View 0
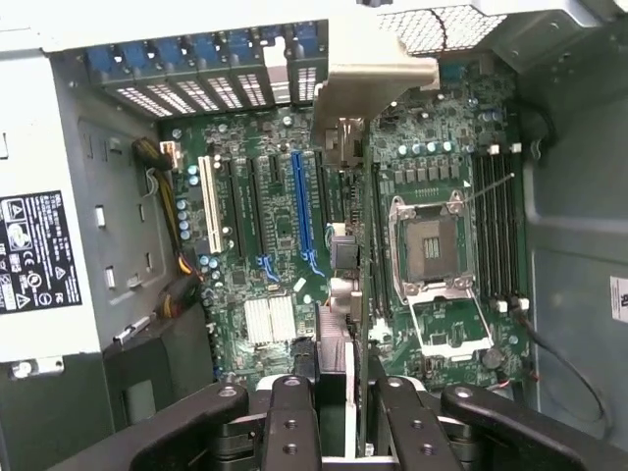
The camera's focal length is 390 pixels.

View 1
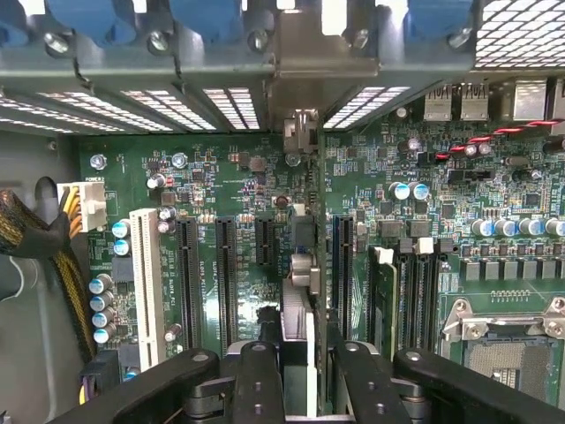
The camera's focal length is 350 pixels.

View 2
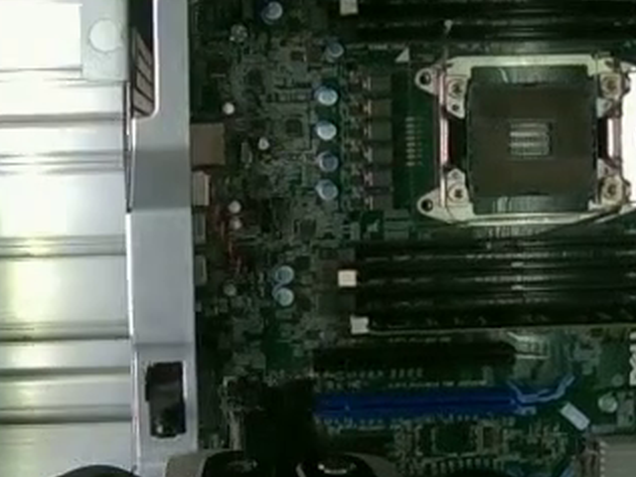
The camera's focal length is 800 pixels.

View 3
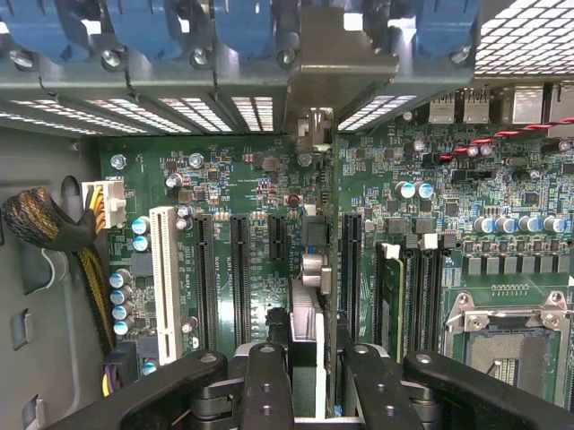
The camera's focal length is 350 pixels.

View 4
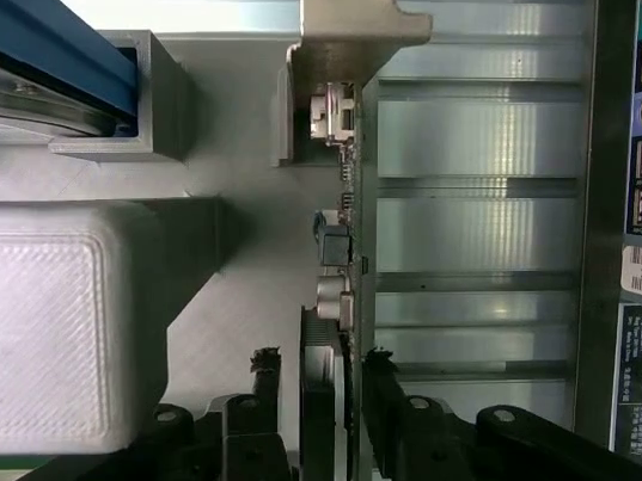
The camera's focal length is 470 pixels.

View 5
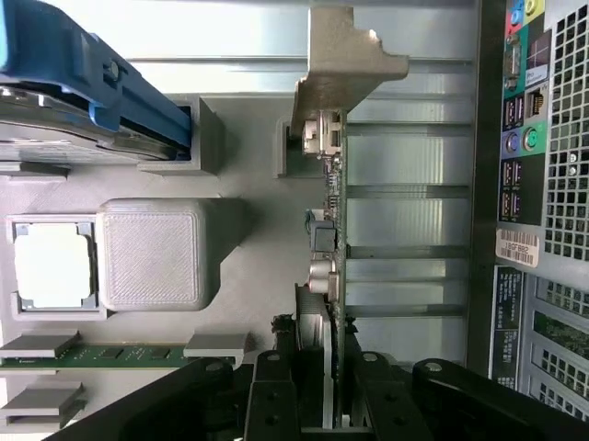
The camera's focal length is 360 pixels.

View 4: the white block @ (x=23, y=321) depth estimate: 48 millimeters
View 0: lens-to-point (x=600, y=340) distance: 286 millimeters
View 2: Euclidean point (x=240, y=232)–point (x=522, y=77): 144 millimeters
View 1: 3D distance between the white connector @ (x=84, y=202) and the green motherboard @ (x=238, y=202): 73 millimeters
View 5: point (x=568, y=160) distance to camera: 165 millimeters
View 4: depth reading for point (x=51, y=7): 90 millimeters
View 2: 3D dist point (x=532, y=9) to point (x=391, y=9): 63 millimeters
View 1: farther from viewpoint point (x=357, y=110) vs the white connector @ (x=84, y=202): The white connector @ (x=84, y=202)
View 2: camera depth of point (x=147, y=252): 200 millimeters
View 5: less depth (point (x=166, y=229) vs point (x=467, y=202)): Point (x=166, y=229)
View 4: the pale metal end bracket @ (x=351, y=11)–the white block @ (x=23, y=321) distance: 59 millimeters
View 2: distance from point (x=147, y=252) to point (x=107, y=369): 187 millimeters
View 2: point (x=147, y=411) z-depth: 206 millimeters
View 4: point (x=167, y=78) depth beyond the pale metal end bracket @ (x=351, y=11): 91 millimeters
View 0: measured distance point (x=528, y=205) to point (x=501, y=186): 32 millimeters
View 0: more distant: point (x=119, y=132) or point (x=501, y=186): Point (x=501, y=186)
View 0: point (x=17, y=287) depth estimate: 214 millimeters
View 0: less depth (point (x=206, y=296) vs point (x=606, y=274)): Point (x=606, y=274)
